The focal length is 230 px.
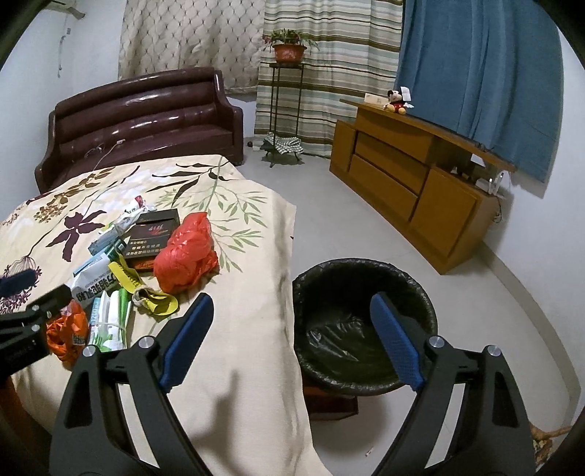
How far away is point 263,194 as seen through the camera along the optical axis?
345 millimetres

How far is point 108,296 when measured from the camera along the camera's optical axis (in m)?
0.151

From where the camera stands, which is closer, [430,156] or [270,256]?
[270,256]

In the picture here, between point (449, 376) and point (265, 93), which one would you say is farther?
point (265, 93)

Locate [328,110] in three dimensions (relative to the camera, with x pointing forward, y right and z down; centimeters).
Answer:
(194.3, 34.6, -123.4)

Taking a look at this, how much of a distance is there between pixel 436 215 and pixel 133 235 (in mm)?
1250

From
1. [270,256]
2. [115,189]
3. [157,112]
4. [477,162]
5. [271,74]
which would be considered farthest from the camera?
[271,74]

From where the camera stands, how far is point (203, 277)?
0.680ft

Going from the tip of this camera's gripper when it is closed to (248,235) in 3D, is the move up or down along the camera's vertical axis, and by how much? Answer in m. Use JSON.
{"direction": "up", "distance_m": 0.038}

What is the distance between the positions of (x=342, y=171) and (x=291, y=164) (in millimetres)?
533

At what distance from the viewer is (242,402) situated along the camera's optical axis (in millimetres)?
122

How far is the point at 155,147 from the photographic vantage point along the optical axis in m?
1.392

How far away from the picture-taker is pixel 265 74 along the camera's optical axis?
189.6 cm

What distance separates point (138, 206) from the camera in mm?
269

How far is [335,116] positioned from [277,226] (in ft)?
6.816

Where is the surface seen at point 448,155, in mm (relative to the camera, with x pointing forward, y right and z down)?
(961, 849, -440)

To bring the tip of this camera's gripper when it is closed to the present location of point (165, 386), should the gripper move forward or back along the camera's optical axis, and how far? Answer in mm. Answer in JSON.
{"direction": "back", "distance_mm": 77}

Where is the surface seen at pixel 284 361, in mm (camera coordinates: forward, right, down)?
(166, -7, 103)

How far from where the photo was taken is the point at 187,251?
18.4 centimetres

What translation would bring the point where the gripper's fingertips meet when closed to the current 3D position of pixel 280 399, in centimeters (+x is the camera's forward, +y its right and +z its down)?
(0.4, -1.0, 8.2)

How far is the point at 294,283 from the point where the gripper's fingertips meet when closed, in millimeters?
240

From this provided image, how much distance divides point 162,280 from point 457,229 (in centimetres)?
118.8

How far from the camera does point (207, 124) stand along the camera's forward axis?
1885mm

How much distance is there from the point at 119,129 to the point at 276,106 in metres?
1.500

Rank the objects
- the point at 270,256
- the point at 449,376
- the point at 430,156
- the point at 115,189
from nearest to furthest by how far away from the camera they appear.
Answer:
the point at 449,376
the point at 270,256
the point at 115,189
the point at 430,156

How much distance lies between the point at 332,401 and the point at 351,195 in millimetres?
1452

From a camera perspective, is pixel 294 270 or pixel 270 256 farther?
pixel 294 270
